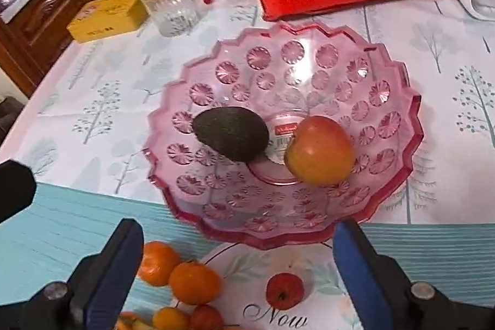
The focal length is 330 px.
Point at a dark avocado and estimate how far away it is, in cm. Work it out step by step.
Position in the image: (235, 132)
Opposite edges: (202, 113), (265, 149)
Apparent size = sqrt((265 - 202)^2 + (149 - 113)^2) = 73 px
Real size: about 7.7 cm
Depth = focal length * real size / apparent size = 330 * 7.7 / 73 = 34.8 cm
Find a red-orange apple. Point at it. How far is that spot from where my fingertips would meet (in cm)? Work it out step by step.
Where the fingertips would meet: pixel (240, 226), depth: about 12.9 cm
Red-orange apple: pixel (319, 155), depth: about 28.6 cm
Ahead = object depth - fingertip depth = 28.6 - 12.9 = 15.7 cm
Right of the fingertips: about 7.1 cm
Down from the fingertips: about -1.9 cm
Distance = sqrt(ahead^2 + right^2 + down^2) = sqrt(15.7^2 + 7.1^2 + (-1.9)^2) = 17.3 cm
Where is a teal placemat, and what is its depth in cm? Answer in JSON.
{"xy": [38, 248], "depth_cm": 37.6}
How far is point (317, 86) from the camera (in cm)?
38.9
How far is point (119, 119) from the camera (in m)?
0.478
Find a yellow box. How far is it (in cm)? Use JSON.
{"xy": [114, 15], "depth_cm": 61.3}
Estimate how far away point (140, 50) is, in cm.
57.9
